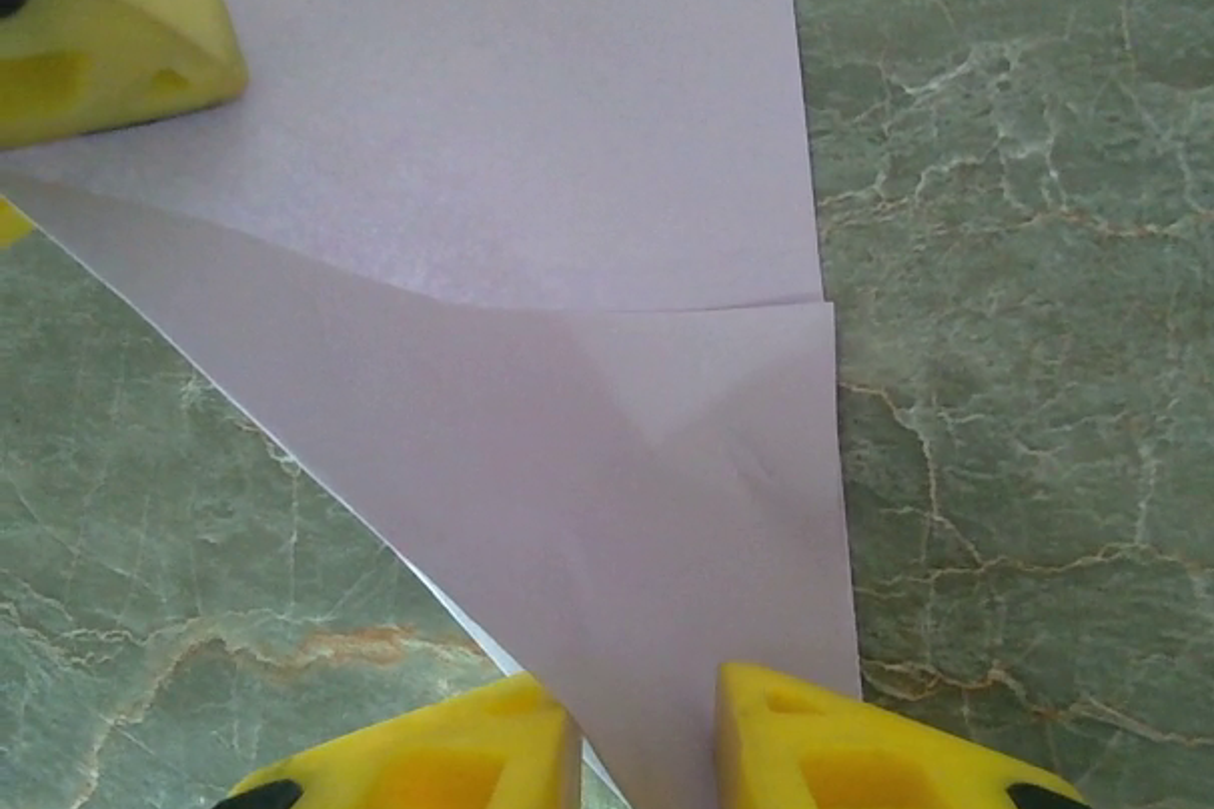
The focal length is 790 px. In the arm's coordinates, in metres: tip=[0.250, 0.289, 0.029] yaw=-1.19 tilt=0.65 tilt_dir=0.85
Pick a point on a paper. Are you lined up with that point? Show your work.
Paper: pixel (603, 335)
Where the gripper would land if lowered vertically: (672, 687)
Gap right in the image: about -0.009 m
Gap up in the image: about 0.047 m
Image right, in the arm's axes = (cos(yaw), sin(yaw)) = (cos(-1.19), sin(-1.19)) = (0.372, -0.928)
Image up, in the arm's axes = (-sin(yaw), cos(yaw)) = (0.928, 0.372)
Move = gap right * image right + gap up * image up = -0.009 * (0.372, -0.928) + 0.047 * (0.928, 0.372) = (0.040, 0.026) m
Target = tip + move = (0.250, 0.289) + (0.040, 0.026) = (0.290, 0.315) m
Distance to move = sqrt(0.040^2 + 0.026^2) = 0.048 m
Lined up (within 0.02 m)? 0.048 >= 0.02, so no
